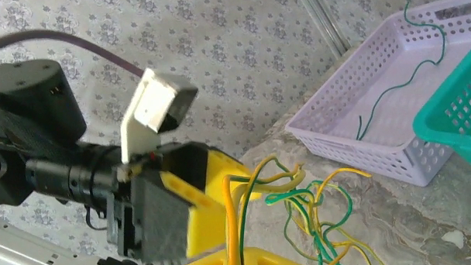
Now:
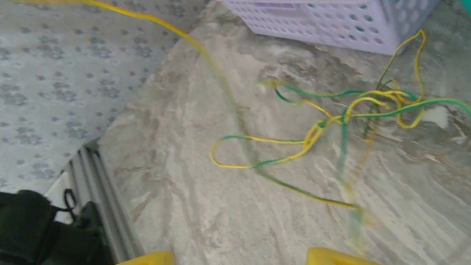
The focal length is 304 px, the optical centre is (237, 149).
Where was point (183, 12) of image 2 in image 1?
[254, 127]
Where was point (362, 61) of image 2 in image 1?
[397, 187]
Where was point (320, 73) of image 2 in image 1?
[364, 192]
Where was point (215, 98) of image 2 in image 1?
[278, 202]
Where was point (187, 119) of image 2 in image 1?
[254, 217]
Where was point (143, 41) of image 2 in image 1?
[220, 147]
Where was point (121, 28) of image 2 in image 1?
[205, 137]
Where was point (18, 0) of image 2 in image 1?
hidden
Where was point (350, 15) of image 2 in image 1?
[385, 157]
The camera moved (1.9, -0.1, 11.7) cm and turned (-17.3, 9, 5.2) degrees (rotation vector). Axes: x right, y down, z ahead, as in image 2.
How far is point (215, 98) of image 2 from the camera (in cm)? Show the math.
Same point in image 1: (278, 202)
Lens distortion: small
Without the rotation = (278, 202) rotated by (17.3, -9, -5.2) degrees = (230, 108)
Shift in x = 230 - 215 = 15 px
Pixels from centre = 230 - 237 = -7 px
Depth = (focal length × move right - pixels from centre × move ahead) / shift = (304 × 1.9 - (-7) × 11.7) / 15 = (577.6 - (-81.9)) / 15 = 659.5 / 15 = 44.0 cm
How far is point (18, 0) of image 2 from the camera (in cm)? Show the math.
Same point in image 1: hidden, so can't triangulate
Depth by eye ≈ 51.7 cm
